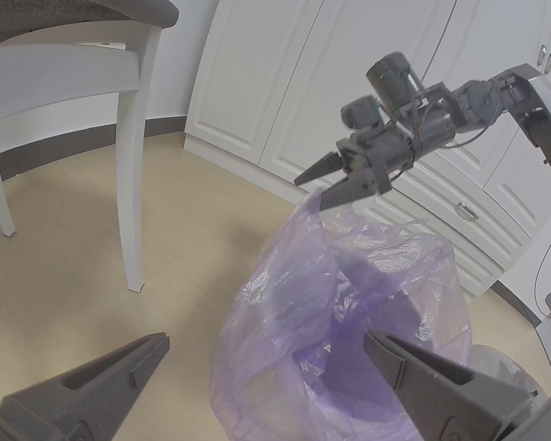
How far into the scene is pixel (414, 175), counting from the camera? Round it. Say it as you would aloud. twenty-six inches
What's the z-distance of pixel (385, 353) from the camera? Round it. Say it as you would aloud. three inches
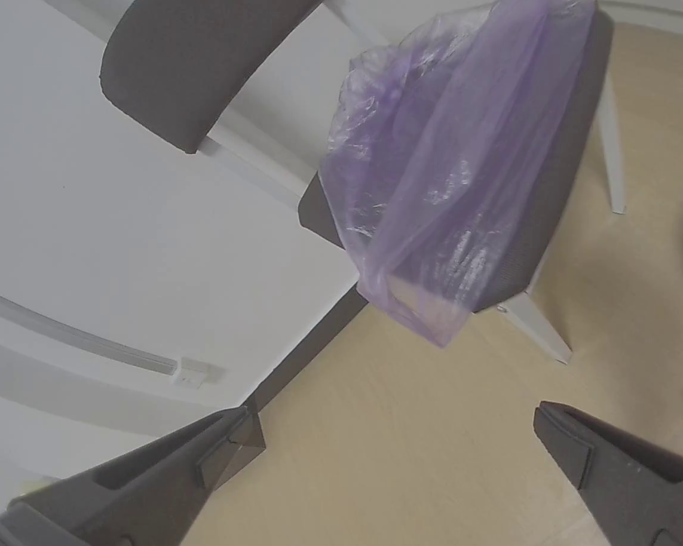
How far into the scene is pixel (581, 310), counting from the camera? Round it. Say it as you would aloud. nineteen inches
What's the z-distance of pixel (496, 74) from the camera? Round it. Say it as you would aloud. eight inches
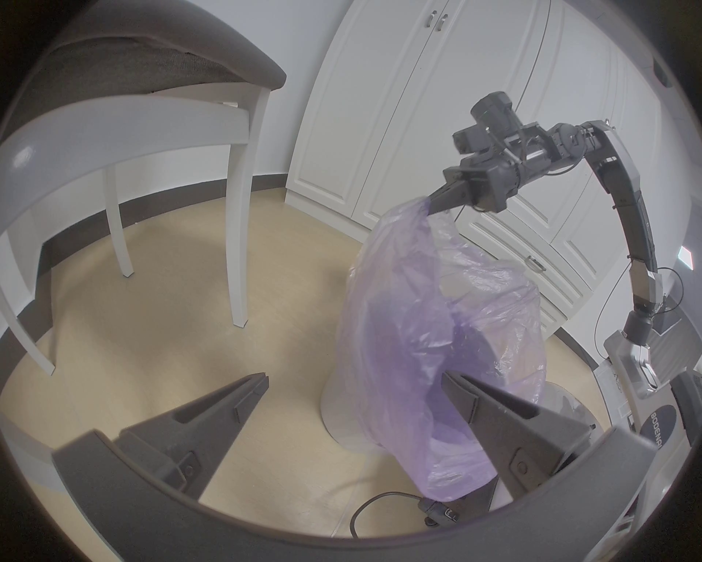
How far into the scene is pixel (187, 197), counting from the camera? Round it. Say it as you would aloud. twenty-three inches
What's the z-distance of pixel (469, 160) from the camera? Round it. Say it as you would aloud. seven inches
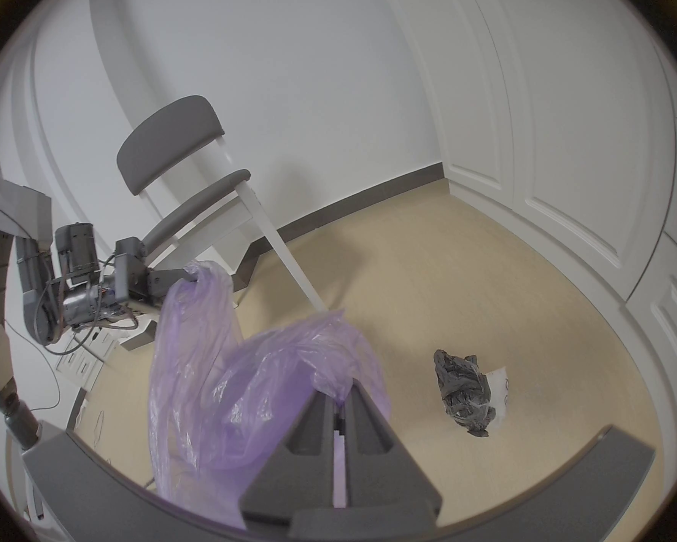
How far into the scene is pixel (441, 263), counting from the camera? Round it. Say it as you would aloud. twenty-one inches
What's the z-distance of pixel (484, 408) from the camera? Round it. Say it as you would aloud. seven inches
